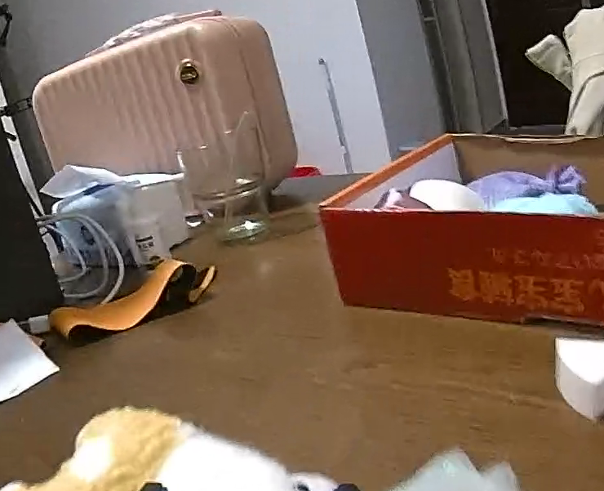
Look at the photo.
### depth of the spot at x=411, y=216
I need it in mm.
approximately 357mm

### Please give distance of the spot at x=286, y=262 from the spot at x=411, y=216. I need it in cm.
approximately 19.3cm

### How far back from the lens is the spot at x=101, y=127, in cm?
approximately 72.0cm

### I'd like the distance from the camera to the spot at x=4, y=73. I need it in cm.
approximately 412.2cm

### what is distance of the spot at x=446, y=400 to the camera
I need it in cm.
approximately 29.0cm

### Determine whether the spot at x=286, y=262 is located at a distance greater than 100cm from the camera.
no

